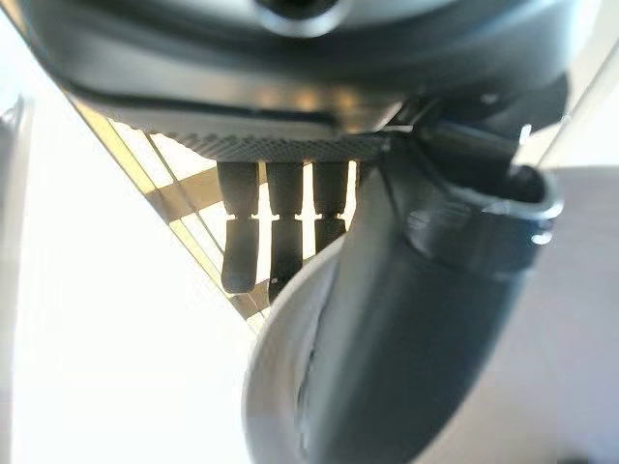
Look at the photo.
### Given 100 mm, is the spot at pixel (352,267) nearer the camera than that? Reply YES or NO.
YES.

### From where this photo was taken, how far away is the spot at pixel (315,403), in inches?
Roughly 3.2 in.

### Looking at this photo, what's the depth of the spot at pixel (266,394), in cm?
Roughly 12.3 cm.

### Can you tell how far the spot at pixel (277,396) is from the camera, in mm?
Roughly 126 mm.

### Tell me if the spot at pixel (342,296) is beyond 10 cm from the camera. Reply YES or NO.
NO.

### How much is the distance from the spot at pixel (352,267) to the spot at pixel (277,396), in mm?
Roughly 88 mm.

